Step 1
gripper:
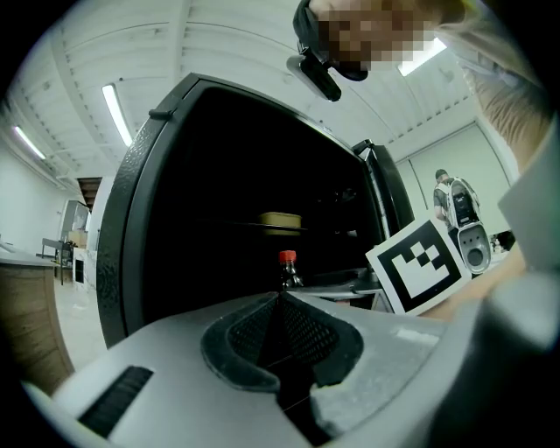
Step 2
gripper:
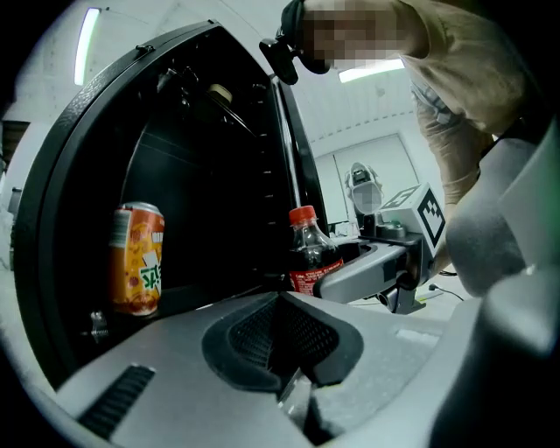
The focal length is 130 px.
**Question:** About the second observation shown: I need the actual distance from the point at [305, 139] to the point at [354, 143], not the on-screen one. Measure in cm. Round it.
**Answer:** Around 330 cm.

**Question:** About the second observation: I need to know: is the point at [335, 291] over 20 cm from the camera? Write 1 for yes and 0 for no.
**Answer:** 0

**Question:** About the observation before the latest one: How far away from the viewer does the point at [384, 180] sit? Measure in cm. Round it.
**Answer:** The point at [384, 180] sits about 22 cm away.

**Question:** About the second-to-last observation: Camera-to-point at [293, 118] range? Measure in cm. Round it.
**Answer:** Roughly 16 cm from the viewpoint.

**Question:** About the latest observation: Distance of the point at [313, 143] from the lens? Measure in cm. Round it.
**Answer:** I'd estimate 302 cm.

